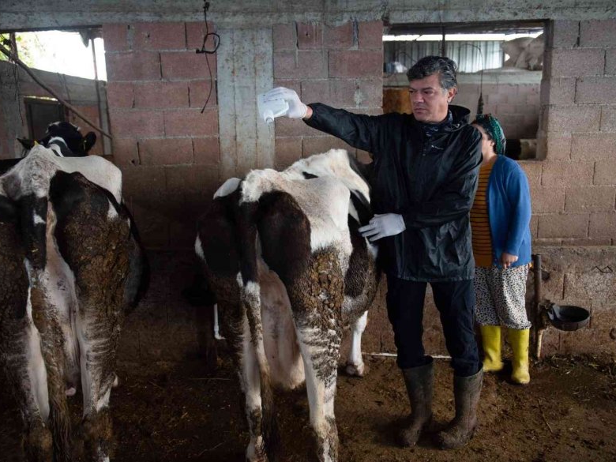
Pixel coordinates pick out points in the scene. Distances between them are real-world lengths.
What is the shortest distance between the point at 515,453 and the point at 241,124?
118 inches

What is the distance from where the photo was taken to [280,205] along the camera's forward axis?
2.33m

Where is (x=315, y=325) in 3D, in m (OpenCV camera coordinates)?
(0.04, 0.46, 2.40)

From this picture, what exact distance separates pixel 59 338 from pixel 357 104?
2732mm

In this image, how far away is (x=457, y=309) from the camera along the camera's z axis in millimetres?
2832

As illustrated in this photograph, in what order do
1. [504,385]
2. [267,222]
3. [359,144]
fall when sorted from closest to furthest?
[267,222] → [359,144] → [504,385]

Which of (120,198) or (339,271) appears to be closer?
(339,271)

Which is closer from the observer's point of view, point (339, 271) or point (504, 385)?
point (339, 271)

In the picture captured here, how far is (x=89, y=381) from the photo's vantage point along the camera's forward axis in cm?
254

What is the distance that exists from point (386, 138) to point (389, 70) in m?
7.29

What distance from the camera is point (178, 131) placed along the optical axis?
13.0 ft

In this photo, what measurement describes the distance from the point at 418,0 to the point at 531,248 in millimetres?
2140

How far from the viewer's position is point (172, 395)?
3.73 meters

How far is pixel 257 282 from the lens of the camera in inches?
91.7

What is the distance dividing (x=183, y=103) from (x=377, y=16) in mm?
1685

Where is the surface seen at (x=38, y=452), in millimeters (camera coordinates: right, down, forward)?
(-1295, 1065, 2342)

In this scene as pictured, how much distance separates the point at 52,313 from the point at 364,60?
9.49 ft

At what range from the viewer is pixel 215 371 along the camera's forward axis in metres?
4.02

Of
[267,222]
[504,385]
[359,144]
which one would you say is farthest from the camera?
[504,385]

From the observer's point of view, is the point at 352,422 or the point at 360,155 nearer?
the point at 352,422

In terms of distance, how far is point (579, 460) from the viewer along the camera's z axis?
116 inches

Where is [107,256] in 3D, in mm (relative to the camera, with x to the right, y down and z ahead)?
(-1059, 133, 2577)

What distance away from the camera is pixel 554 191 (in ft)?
13.5
